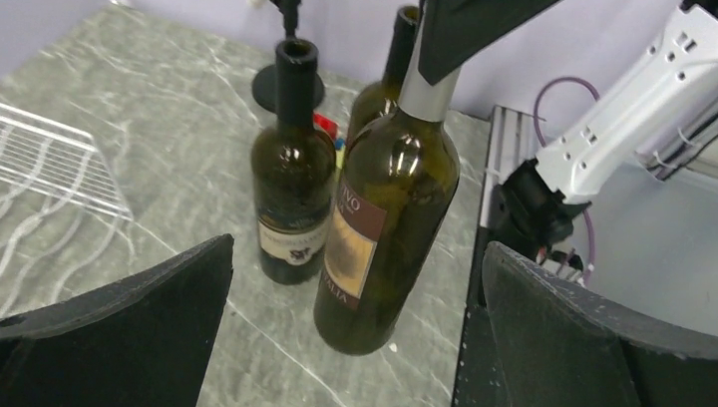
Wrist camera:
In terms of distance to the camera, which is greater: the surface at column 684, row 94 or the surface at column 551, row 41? the surface at column 551, row 41
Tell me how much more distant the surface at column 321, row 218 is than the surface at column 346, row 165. 5.5 inches
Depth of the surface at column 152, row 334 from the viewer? 3.8 inches
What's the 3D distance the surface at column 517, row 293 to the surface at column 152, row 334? 3.5 inches
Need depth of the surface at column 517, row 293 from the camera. 4.5 inches
